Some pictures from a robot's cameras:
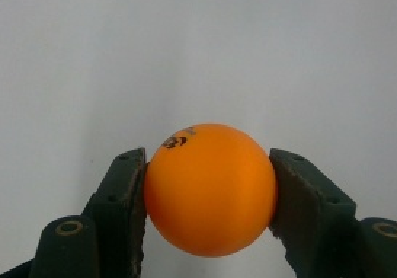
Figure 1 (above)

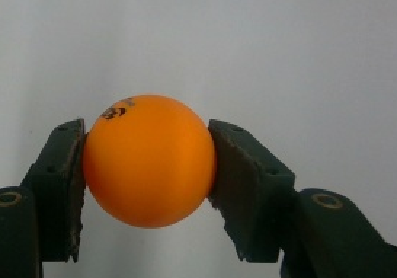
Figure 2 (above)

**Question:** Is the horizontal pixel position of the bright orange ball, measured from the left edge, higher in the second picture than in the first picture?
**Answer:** no

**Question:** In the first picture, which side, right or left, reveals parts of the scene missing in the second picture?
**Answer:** left

